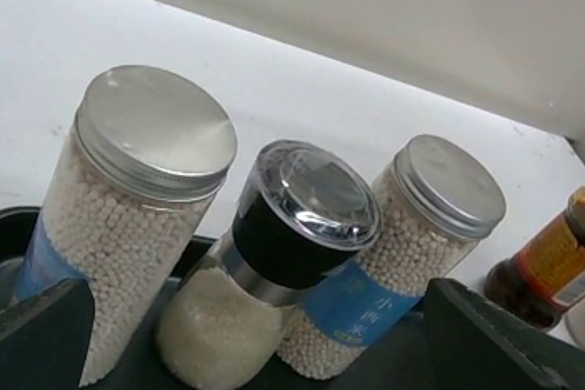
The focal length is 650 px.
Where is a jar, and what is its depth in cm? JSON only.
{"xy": [149, 149], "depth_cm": 21.8}
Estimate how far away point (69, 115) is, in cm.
43.8
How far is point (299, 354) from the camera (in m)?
0.370
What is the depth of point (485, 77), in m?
0.794
